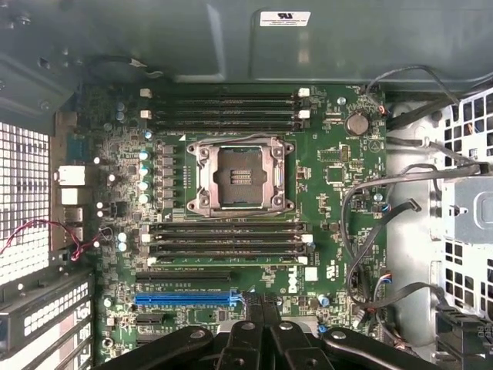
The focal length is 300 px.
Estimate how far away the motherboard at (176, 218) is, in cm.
28.9
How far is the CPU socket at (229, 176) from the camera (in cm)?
29.0
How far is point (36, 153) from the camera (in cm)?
24.5
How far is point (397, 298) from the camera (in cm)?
28.7
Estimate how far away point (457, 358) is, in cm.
23.3
